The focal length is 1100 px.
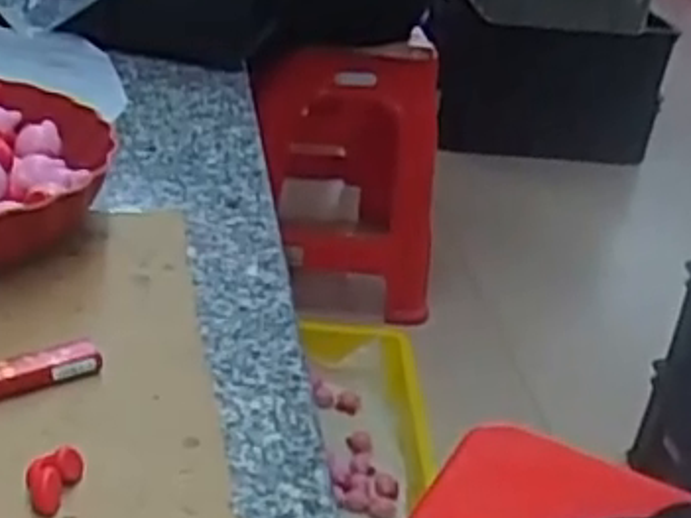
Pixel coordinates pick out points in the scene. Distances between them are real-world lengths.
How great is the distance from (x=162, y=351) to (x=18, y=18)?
43.9 centimetres

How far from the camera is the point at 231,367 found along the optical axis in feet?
1.777

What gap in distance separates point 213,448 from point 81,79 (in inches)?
19.33

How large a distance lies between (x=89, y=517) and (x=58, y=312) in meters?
0.154

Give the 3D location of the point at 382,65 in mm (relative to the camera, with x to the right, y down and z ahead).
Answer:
(62, -347, 2002)

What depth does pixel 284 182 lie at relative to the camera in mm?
2485

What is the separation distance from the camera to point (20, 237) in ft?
1.774

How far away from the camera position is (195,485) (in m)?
0.455

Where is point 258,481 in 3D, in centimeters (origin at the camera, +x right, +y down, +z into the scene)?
(-3.8, 9.5, 46.9)

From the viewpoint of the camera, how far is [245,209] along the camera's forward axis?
69.9 cm

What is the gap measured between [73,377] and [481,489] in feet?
1.559

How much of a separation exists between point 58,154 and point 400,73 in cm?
150.5

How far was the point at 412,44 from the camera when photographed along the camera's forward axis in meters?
1.982

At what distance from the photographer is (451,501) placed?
87.4 cm

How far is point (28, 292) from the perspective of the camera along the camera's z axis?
555 mm

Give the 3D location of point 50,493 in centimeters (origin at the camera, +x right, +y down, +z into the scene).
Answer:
(-11.6, 9.2, 42.0)

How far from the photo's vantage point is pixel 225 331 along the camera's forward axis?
570 millimetres

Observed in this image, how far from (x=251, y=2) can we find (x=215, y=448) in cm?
58.6
